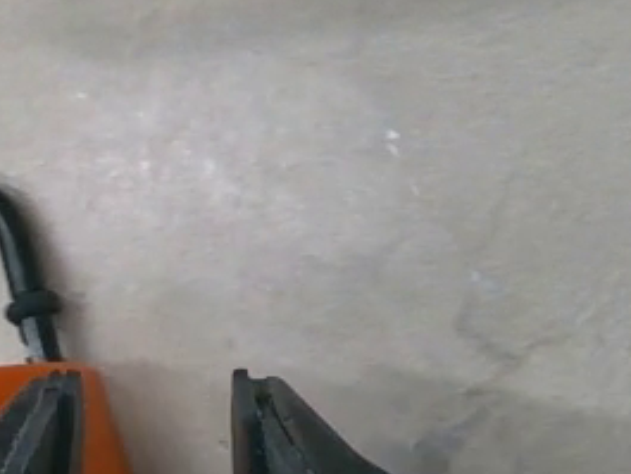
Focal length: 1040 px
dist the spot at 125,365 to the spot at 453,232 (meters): 0.065
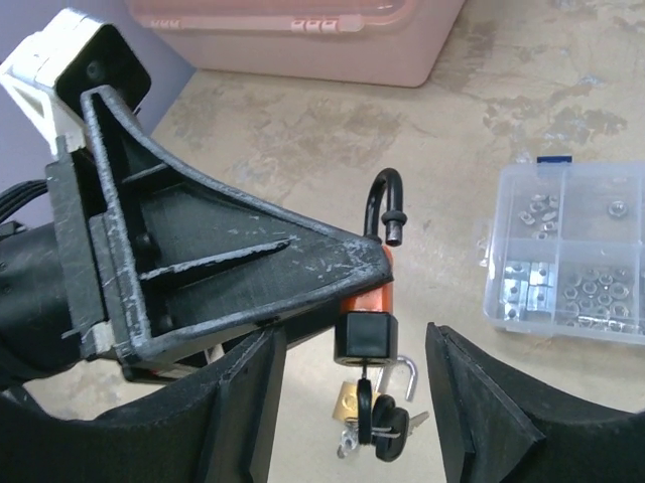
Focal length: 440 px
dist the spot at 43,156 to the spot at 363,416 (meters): 0.625
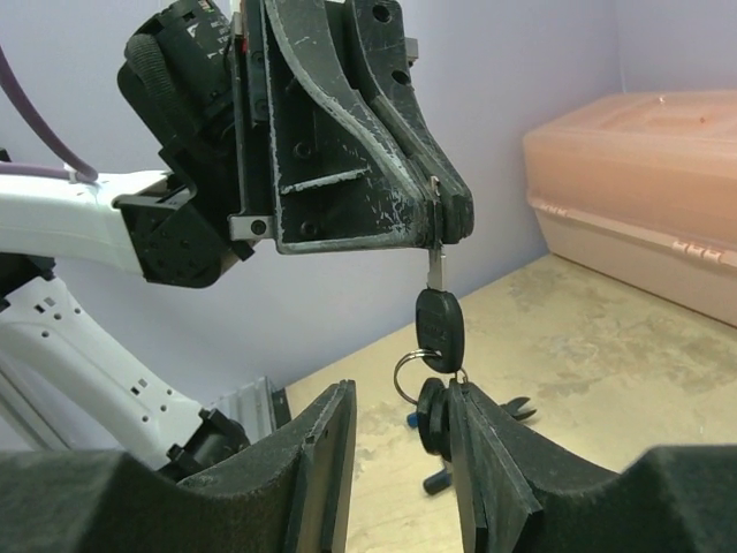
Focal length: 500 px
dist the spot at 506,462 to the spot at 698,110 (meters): 0.666
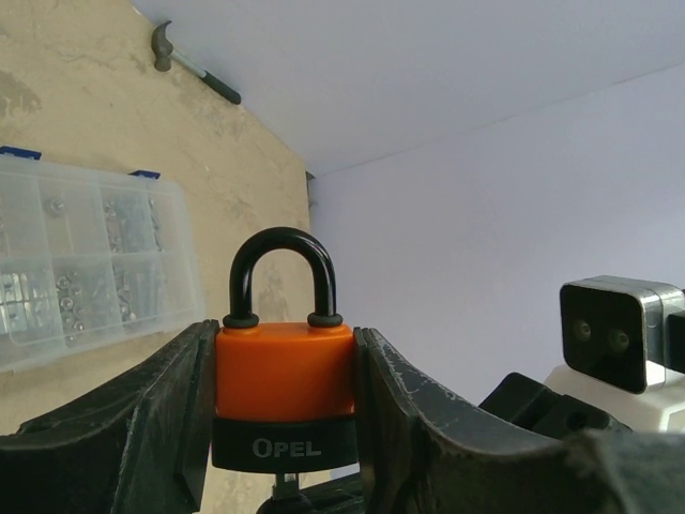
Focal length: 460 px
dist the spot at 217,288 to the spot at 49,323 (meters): 0.246
